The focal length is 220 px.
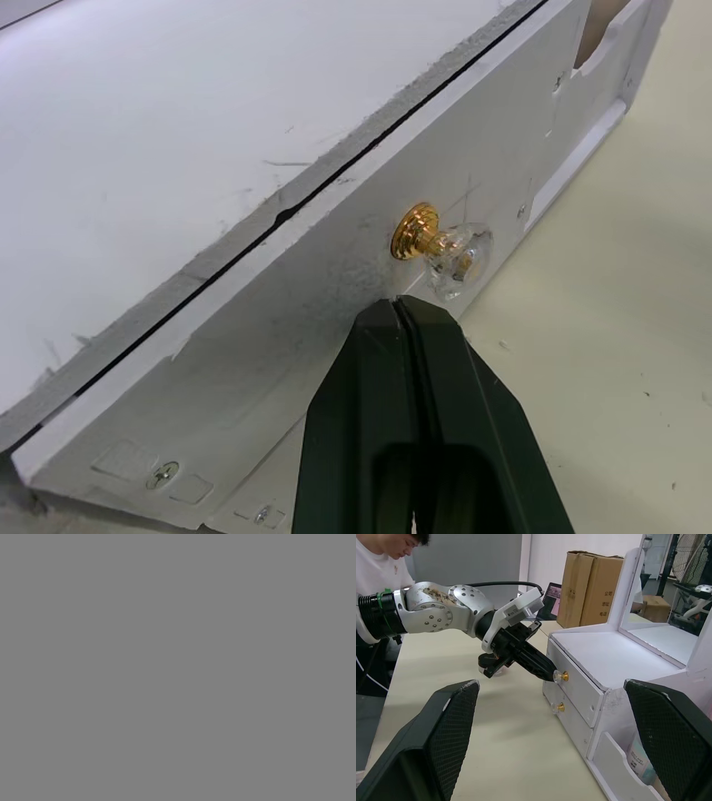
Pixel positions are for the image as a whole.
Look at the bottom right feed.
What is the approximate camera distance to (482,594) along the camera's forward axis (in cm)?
34.1

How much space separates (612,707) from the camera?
0.815ft

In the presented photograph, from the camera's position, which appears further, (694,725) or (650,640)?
(650,640)

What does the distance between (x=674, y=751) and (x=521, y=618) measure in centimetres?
24.0

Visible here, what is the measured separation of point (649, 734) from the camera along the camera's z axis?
0.274 feet

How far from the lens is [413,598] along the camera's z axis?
11.43 inches

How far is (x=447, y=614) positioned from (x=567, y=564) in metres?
0.52

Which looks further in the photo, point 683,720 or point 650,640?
point 650,640

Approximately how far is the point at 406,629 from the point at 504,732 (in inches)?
7.76

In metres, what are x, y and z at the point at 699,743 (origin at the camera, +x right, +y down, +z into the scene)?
(0.046, 0.021, 0.060)

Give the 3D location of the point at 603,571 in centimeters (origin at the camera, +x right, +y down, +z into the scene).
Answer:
(18.7, -25.9, 59.0)

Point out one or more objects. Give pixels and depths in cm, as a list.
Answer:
- person [385,564]: 87.8 cm

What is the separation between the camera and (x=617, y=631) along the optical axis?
1.264 feet

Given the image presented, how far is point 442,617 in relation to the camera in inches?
11.96

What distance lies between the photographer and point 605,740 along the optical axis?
0.825 feet

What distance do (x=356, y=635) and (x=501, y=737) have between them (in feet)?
0.78

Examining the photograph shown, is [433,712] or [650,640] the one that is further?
[650,640]

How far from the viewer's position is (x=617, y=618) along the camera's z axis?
1.255 ft
